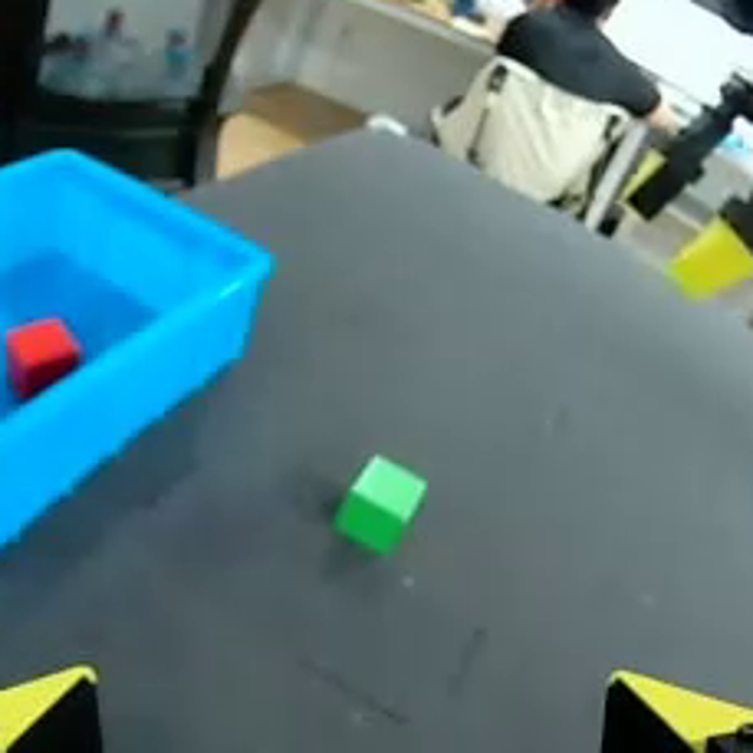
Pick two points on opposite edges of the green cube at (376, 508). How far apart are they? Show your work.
Actual span ~ 4.3 cm
Edge pixels: (359, 543), (399, 464)
Span in pixels = sqrt((399 - 359)**2 + (543 - 464)**2) = 89 px
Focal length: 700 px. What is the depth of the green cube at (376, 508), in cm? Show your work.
Depth = focal length * actual span / span in pixels = 700 * 4.3 / 89 = 33.8 cm
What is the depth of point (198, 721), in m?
0.244
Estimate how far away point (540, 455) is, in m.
0.433
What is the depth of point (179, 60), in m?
1.042
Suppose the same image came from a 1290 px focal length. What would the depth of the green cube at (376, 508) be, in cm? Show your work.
Depth = focal length * actual span / span in pixels = 1290 * 4.3 / 89 = 62.3 cm
